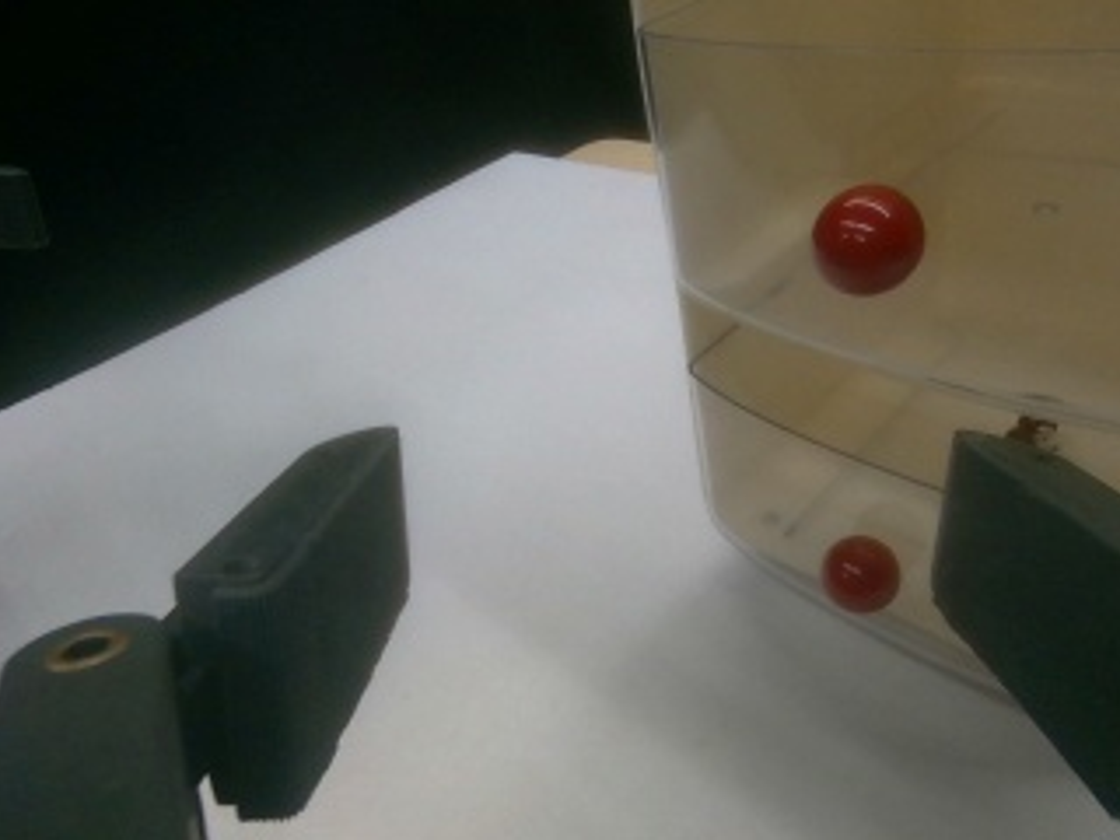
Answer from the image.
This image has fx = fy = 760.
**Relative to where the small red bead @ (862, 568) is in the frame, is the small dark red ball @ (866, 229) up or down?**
Up.

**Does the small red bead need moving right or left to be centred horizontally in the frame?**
Left.

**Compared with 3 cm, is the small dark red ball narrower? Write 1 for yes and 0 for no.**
1

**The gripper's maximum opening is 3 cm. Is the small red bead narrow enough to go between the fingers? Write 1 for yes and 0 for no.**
1

